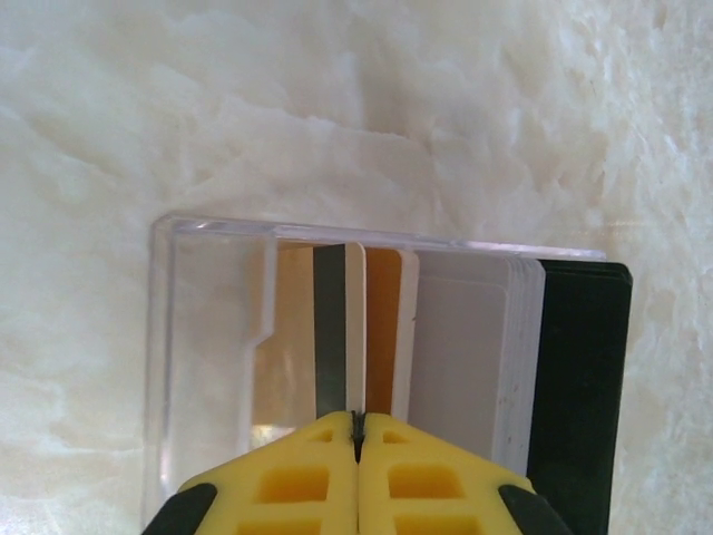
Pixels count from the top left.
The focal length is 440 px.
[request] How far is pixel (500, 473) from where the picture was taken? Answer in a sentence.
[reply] The depth is 6.6 centimetres.
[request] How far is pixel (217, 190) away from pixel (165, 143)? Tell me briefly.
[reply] Just about 1.9 centimetres.
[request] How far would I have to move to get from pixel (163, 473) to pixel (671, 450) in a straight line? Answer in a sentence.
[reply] It comes to 34.9 centimetres.
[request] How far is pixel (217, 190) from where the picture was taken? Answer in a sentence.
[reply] The camera is 13.1 centimetres from pixel (217, 190).
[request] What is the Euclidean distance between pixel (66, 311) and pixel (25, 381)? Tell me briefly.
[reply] Straight line: 2.0 centimetres.
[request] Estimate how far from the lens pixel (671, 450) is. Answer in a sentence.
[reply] The depth is 31.6 centimetres.
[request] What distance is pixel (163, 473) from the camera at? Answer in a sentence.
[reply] The depth is 13.0 centimetres.
